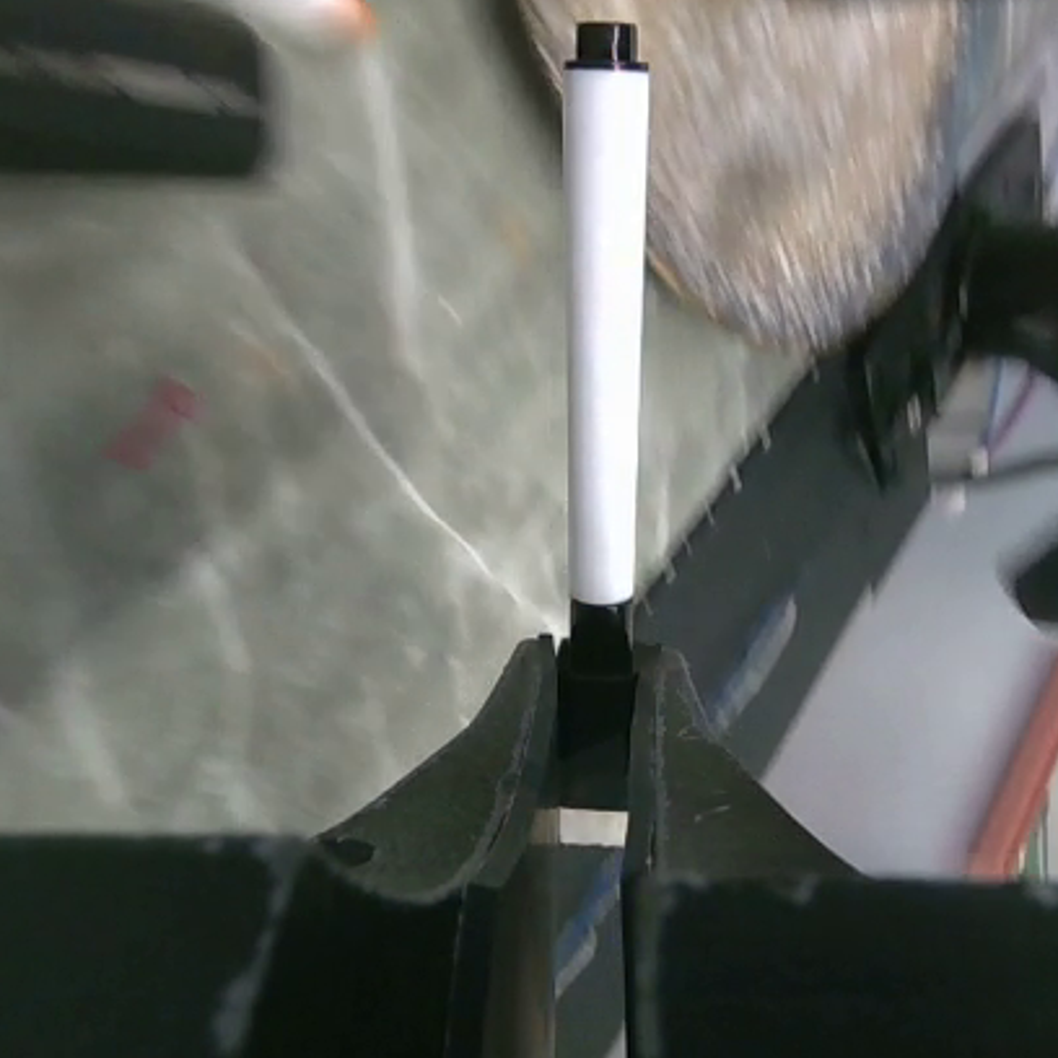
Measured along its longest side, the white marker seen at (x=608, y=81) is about 68 mm.
